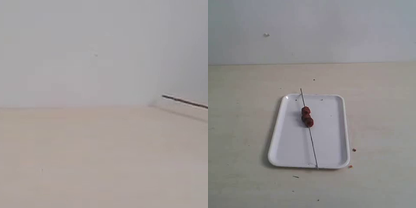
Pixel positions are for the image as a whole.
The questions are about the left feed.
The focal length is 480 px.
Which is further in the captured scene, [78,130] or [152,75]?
[152,75]

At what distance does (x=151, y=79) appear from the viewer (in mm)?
701

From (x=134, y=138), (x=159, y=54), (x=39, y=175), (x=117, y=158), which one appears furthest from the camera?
(x=159, y=54)

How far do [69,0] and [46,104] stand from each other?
6.12 inches

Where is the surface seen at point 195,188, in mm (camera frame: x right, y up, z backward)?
(98, -90, -530)

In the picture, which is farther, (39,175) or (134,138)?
(134,138)

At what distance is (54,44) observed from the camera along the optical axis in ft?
2.156

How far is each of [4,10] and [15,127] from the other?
0.156 meters

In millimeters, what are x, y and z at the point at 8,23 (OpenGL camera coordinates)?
(-127, 107, -636)

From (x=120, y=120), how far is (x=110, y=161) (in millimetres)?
117

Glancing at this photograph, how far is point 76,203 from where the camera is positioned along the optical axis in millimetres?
488

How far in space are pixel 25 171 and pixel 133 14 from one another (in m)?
0.260

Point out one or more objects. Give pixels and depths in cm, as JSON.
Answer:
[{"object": "thin rod", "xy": [198, 105], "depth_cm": 70.6}]

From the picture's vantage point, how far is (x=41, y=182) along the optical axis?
1.699 ft

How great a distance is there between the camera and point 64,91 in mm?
693

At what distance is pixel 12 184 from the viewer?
20.05 inches

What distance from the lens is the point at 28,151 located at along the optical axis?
57.9cm

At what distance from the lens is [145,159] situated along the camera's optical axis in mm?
581
